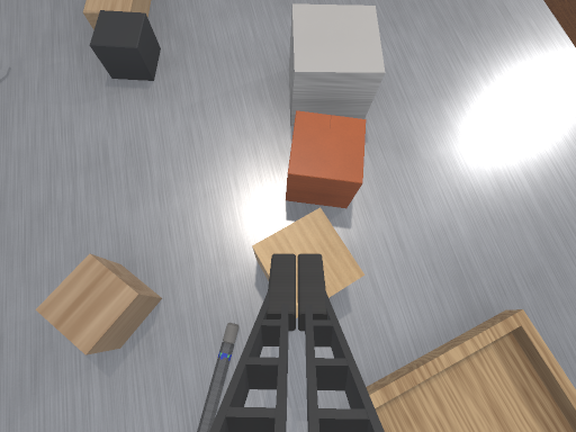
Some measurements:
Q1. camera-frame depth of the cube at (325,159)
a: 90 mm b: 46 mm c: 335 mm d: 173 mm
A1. d: 173 mm

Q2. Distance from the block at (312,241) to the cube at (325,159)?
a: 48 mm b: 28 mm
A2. a: 48 mm

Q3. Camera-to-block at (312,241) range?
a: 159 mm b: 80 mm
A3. a: 159 mm

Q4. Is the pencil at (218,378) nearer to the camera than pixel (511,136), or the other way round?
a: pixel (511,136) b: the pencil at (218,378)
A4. b: the pencil at (218,378)

